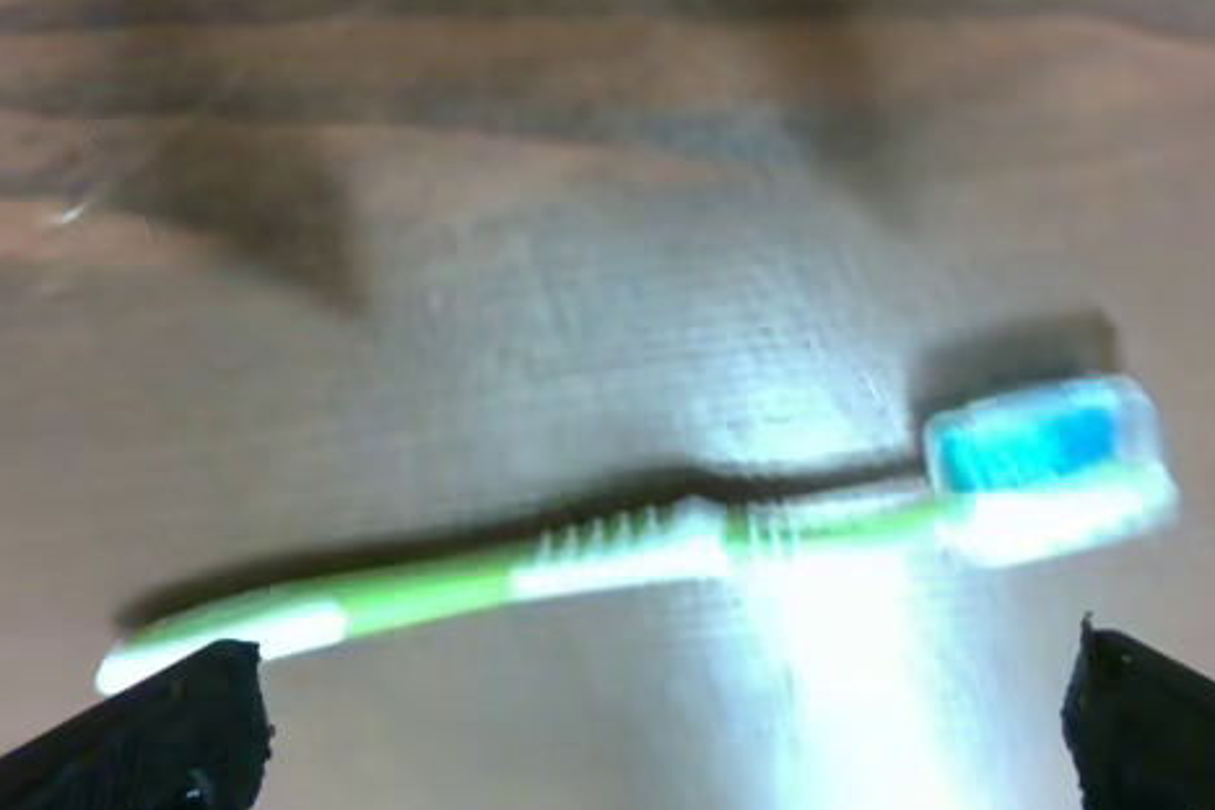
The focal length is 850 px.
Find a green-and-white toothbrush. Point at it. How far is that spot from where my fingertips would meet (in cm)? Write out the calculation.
Where the fingertips would meet: at (640, 679), depth ≈ 9.5 cm
Green-and-white toothbrush: at (1044, 455), depth ≈ 14.4 cm
Forward = object depth − fingertip depth = 14.4 − 9.5 = 4.9 cm
Right of the fingertips ≈ 6.9 cm
Down from the fingertips ≈ -2.1 cm
Straight-line distance = √(forward² + right² + down²) = √(4.9² + 6.9² + (-2.1)²) = 8.7 cm
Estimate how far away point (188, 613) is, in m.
0.159
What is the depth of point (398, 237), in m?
0.129
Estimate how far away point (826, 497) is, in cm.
15.4
